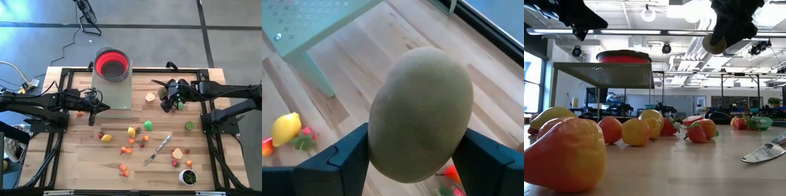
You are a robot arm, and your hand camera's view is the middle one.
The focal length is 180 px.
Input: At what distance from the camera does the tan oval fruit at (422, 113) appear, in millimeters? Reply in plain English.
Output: The distance between the lens and the tan oval fruit at (422, 113) is 76mm.
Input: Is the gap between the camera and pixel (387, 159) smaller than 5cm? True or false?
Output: false
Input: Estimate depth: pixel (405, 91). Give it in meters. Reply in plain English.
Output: Pixel (405, 91) appears at a camera distance of 0.076m.
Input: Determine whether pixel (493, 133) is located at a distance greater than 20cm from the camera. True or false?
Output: true
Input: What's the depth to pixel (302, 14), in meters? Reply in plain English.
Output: From the lens, pixel (302, 14) is about 0.226m away.
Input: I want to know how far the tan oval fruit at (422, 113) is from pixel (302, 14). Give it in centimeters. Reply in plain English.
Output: Pixel (302, 14) lies at a distance from the tan oval fruit at (422, 113) of about 22.8cm.
